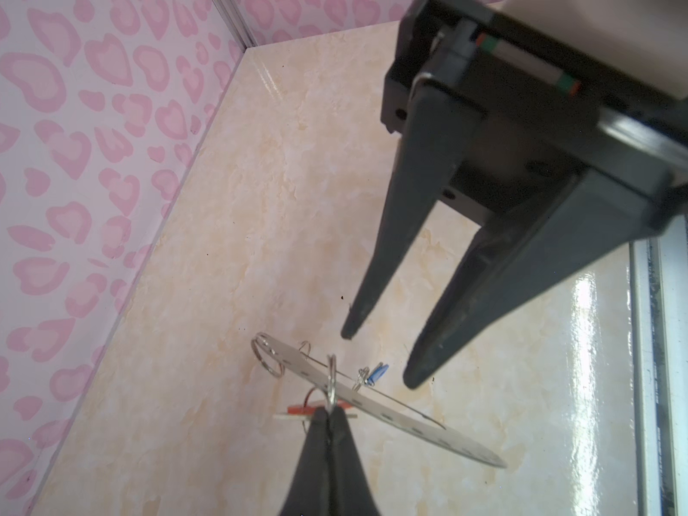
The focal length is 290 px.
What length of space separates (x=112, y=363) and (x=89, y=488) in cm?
16.5

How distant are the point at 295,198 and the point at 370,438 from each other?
341 mm

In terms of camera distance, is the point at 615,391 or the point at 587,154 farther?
the point at 615,391

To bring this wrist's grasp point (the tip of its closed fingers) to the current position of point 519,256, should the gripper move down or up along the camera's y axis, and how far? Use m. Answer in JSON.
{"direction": "up", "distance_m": 0.051}

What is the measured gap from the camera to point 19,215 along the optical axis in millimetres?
389

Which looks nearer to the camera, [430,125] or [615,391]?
[430,125]

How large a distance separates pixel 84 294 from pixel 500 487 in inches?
25.40

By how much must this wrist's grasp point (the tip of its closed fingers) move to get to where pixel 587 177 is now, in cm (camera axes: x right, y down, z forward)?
(7.0, -7.0, -1.4)

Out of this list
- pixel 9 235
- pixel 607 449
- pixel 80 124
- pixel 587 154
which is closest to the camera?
pixel 587 154

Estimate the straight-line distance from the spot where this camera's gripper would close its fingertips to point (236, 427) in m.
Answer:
0.348

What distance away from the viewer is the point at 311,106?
1.813ft

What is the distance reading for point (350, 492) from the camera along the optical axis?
6.2 centimetres

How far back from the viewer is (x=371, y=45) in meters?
0.564

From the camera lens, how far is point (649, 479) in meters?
0.261

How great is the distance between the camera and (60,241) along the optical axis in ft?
1.431

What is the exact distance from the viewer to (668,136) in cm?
8.2

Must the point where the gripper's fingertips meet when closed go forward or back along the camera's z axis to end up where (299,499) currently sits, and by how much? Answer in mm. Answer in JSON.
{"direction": "back", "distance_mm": 34}

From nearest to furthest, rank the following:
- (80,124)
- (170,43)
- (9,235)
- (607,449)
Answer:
(607,449) < (9,235) < (80,124) < (170,43)

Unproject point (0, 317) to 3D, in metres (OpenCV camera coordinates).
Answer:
(-0.494, 0.079, 0.383)

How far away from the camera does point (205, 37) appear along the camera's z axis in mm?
630

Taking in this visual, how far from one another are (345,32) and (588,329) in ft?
2.078

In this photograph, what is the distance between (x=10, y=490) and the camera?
412 mm

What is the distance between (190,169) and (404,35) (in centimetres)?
62.0

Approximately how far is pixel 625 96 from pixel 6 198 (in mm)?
625

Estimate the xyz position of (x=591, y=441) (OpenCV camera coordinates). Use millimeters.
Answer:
(224, 156, 278)

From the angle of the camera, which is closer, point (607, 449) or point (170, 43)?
point (607, 449)

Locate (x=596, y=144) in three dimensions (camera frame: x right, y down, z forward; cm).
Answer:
(6.6, -2.8, 8.0)
